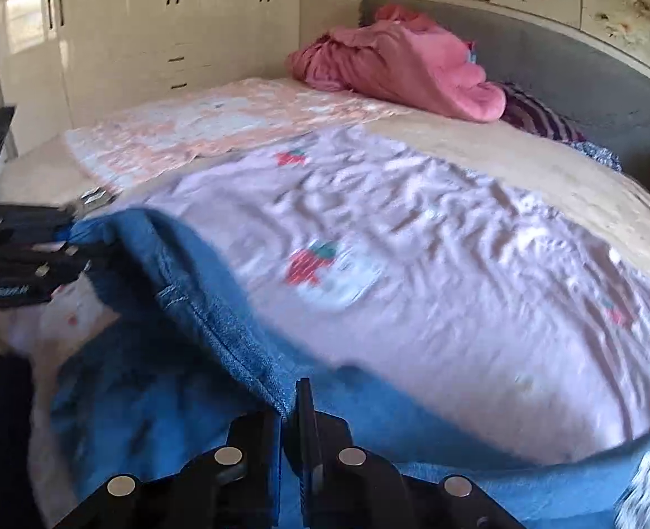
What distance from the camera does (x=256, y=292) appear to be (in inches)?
12.58

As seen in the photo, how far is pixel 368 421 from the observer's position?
0.199 m

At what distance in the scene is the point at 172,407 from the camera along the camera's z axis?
193mm

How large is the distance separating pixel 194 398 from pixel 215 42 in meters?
2.604

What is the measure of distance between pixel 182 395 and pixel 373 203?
0.356 meters

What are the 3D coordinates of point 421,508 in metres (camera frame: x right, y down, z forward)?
(0.024, 0.054, 0.061)

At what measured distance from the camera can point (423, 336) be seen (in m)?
0.288

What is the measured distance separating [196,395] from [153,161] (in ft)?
1.810

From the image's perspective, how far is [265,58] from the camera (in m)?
2.416

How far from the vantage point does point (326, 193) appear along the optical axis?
18.42 inches

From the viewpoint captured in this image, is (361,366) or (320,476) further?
(361,366)

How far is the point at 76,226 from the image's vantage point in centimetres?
18.7

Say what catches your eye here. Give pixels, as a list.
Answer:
- pants (552, 496)

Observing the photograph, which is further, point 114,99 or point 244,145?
point 114,99

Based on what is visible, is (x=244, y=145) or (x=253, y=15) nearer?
(x=244, y=145)

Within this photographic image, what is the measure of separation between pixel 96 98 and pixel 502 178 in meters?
2.199

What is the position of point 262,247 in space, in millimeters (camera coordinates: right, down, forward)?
(-69, -19, 373)

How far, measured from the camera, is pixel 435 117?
1.102 metres
